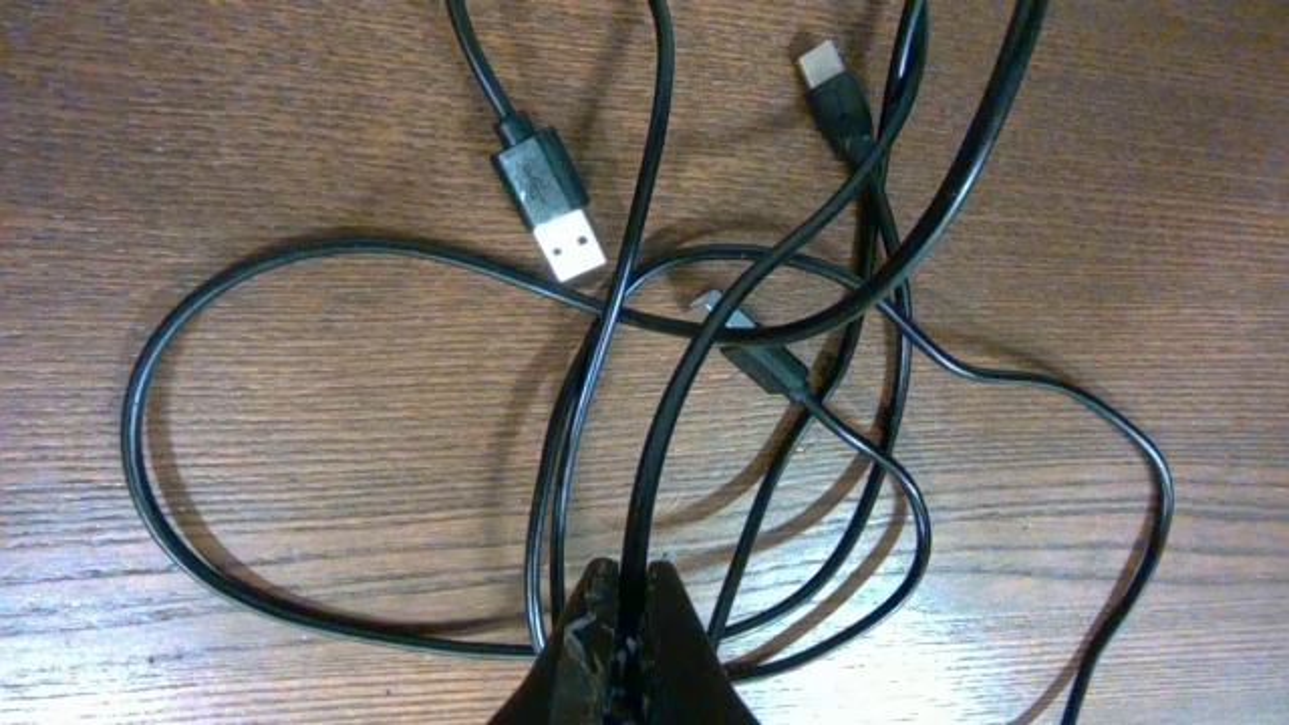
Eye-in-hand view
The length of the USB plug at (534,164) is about 3.6 cm.
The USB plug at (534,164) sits 13.5 cm from the camera.
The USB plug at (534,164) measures 1.4 cm across.
